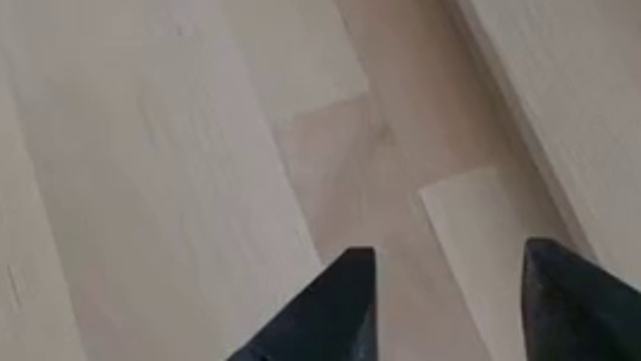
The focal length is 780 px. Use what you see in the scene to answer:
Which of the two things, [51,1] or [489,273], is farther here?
[51,1]

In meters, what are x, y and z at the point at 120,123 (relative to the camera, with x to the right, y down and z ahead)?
(-0.081, -0.024, 0.321)

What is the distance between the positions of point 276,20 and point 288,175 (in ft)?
0.236

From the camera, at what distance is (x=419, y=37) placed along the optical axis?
0.340m

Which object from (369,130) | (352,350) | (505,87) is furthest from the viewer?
(369,130)

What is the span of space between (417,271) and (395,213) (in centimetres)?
2.5

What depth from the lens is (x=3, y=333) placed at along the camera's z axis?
0.292 meters

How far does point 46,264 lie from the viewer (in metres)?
0.301

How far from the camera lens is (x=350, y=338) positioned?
78mm

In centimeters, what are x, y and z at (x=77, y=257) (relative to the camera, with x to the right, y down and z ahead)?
(-9.2, 2.9, 30.2)

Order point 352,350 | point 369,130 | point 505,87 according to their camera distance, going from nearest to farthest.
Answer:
point 352,350 → point 505,87 → point 369,130

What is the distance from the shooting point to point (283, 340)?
0.252 feet

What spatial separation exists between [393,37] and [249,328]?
140 millimetres

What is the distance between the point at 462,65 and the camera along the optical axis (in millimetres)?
337

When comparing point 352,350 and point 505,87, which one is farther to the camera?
point 505,87

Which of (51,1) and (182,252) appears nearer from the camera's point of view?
(182,252)

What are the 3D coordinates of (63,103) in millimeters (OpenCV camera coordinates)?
(-104, -31, 322)

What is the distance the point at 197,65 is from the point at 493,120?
129 millimetres

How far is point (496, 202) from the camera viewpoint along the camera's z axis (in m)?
0.317

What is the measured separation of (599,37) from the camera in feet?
0.974

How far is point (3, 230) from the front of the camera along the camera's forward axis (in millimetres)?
304

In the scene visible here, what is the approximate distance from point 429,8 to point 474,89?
0.144ft

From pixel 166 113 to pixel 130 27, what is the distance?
43mm
